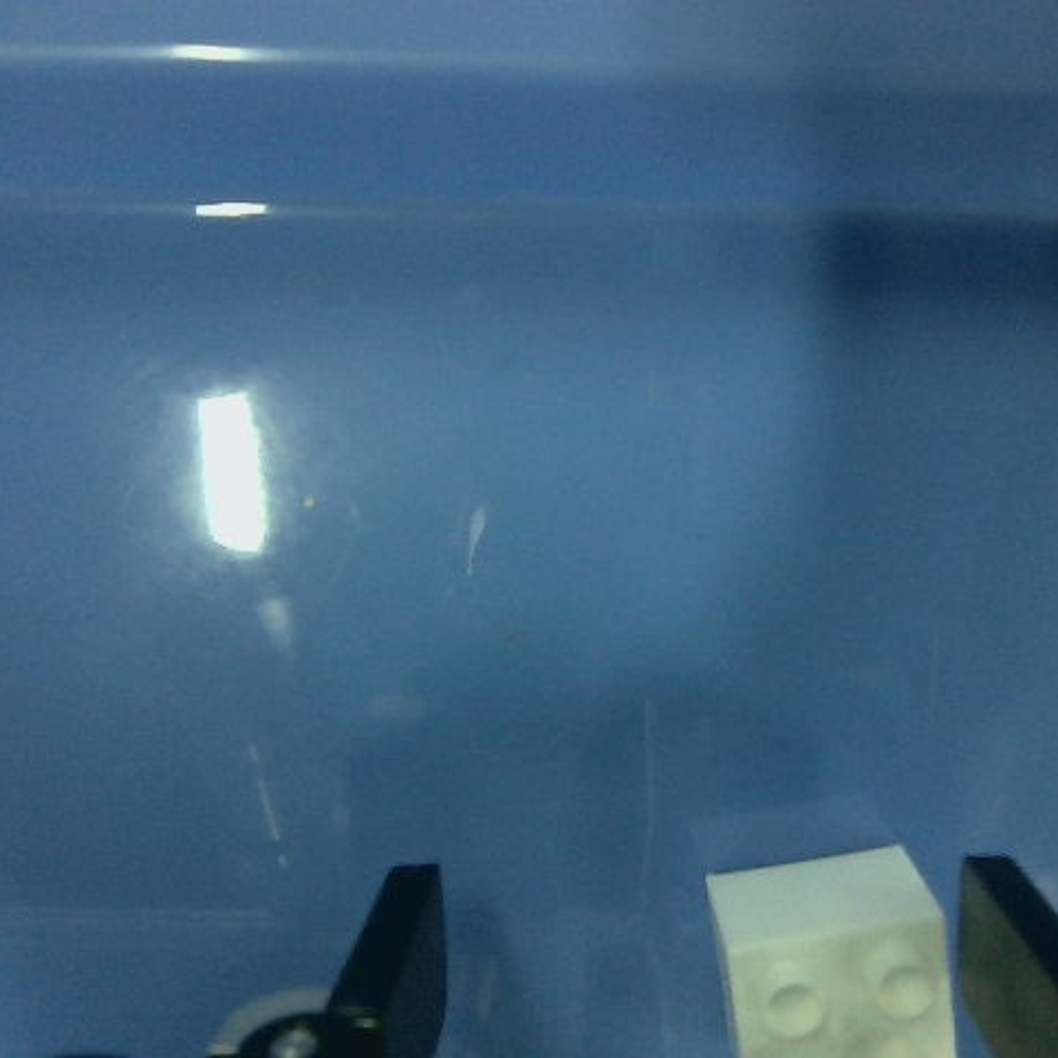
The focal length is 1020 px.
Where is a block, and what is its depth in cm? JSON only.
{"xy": [834, 957], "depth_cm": 14.7}
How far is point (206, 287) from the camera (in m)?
0.141
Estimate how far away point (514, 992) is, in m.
0.167
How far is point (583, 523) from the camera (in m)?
0.152
